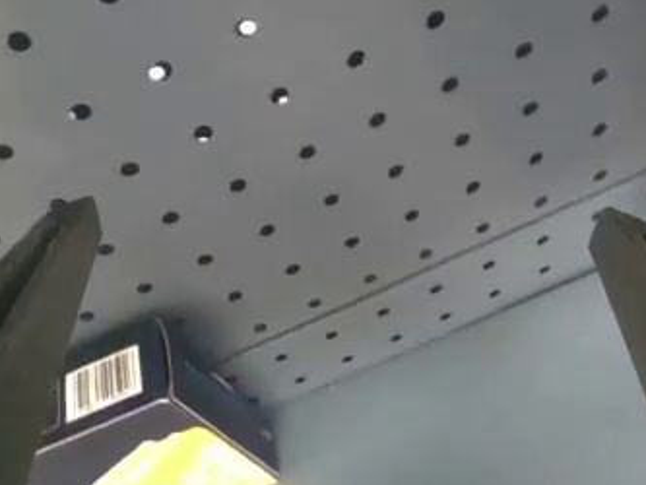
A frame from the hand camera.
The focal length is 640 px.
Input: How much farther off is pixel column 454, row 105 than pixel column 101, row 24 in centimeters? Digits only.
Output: 5.8
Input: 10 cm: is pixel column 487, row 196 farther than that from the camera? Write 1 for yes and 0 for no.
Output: 1
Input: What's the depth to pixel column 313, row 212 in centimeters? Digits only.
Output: 23.1
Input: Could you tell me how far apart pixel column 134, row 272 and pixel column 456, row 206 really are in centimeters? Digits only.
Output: 12.5
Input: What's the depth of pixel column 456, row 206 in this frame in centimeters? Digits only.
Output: 25.2
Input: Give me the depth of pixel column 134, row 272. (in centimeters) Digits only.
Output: 22.3
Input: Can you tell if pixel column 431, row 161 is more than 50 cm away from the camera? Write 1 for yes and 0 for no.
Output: 0
